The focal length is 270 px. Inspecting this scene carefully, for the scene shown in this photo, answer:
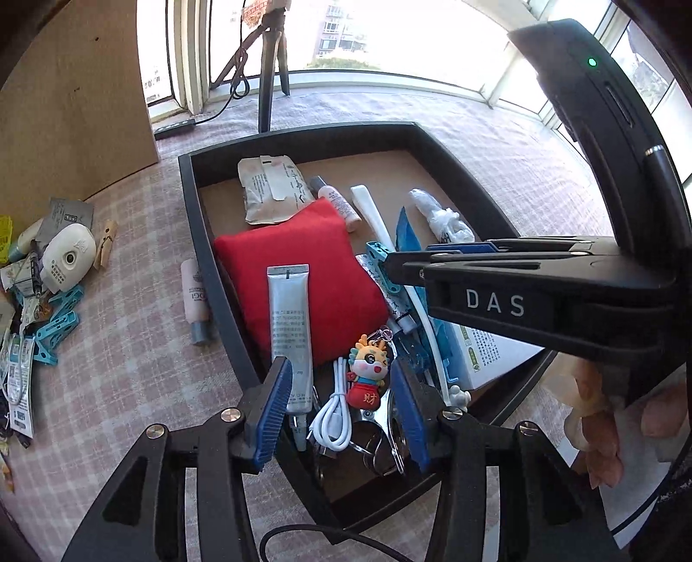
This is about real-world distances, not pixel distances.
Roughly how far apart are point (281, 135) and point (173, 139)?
0.178 metres

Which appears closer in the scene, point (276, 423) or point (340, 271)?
point (276, 423)

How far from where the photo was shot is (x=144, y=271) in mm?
190

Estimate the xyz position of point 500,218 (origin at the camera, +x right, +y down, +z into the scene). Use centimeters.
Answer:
(17.9, -8.5, 25.4)

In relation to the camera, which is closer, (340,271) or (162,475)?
(162,475)

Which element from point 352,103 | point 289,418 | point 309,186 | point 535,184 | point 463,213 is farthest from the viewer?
point 535,184

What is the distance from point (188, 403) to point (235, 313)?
3.27 inches

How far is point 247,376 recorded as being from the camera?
0.451 feet

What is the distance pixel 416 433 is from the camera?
0.248 ft

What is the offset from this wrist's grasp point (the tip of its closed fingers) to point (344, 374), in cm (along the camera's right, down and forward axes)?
(0.2, 1.8, 3.7)

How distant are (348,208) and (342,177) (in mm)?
68

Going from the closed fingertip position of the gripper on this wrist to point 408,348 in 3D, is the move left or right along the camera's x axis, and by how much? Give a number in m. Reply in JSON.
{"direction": "right", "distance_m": 0.049}

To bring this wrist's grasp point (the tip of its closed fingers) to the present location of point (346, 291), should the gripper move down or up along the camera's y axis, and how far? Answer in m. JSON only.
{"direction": "up", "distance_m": 0.036}

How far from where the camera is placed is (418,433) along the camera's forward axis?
0.073m

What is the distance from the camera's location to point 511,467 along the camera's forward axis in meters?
0.055

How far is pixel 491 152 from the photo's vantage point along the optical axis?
41.9cm

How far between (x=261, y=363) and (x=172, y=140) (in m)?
0.324

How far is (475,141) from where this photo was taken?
0.420m

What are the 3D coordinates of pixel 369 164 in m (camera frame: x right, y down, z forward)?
(0.034, -0.160, 0.300)

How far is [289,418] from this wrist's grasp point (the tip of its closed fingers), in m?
0.050

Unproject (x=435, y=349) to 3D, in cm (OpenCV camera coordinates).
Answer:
(6.2, 3.7, 16.4)

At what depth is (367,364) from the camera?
15.5 cm

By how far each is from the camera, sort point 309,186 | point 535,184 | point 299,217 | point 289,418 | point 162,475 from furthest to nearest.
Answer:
point 535,184
point 309,186
point 299,217
point 289,418
point 162,475

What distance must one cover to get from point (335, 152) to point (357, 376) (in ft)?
0.835

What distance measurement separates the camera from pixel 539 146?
0.583 meters

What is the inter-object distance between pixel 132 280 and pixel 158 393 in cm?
10.5

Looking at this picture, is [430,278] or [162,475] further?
[430,278]
